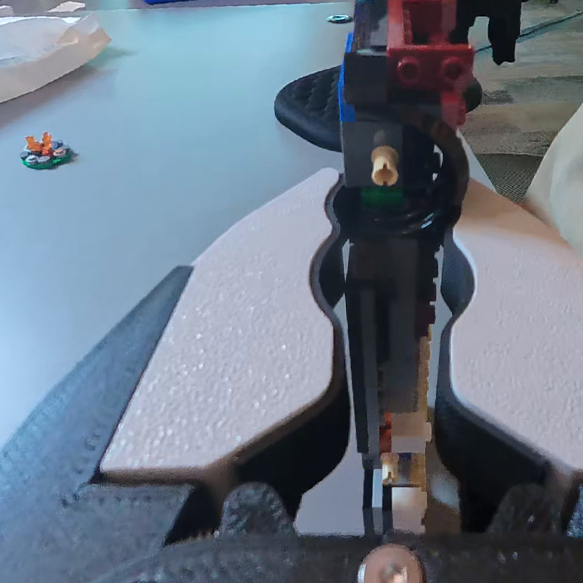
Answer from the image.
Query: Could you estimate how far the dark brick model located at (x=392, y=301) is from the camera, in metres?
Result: 0.121 metres
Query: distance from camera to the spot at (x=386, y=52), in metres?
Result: 0.091 metres
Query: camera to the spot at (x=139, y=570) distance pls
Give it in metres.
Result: 0.058 metres
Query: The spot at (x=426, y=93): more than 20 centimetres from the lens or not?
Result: No
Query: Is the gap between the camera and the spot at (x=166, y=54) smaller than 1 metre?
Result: Yes
